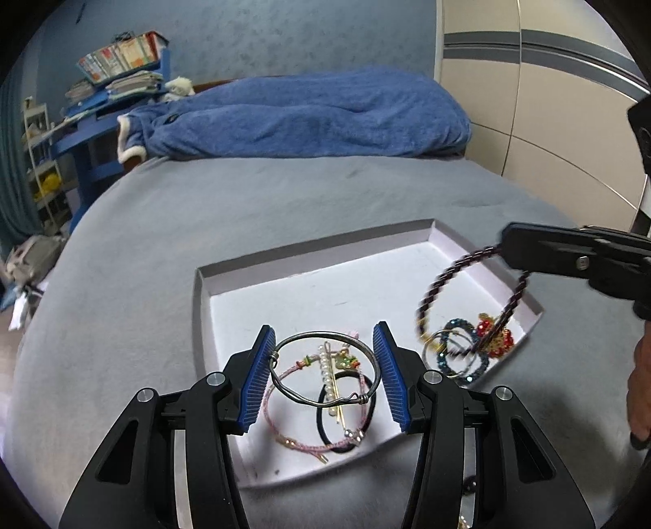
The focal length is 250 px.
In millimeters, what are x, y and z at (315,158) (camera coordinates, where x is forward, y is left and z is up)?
(698, 32, 329)

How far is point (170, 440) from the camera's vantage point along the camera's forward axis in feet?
0.187

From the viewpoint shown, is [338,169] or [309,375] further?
[338,169]

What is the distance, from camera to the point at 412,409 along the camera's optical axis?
0.066m

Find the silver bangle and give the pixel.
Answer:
[326,367]

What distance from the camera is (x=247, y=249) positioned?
0.304m

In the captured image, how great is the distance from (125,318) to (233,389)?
218 mm

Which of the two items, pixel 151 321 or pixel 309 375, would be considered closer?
pixel 309 375

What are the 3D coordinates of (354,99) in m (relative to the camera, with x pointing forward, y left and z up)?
(0.833, -0.117, 0.682)

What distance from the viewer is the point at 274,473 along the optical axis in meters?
0.112

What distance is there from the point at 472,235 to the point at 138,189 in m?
0.712

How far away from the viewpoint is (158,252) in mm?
291

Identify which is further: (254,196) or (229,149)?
(229,149)

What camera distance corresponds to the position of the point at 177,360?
173 millimetres

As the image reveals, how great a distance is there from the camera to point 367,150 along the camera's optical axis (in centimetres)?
81.6

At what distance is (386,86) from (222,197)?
2.852 feet

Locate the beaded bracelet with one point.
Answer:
(467, 284)

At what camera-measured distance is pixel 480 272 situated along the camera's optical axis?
10.03 inches

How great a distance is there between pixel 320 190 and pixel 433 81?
95.2cm
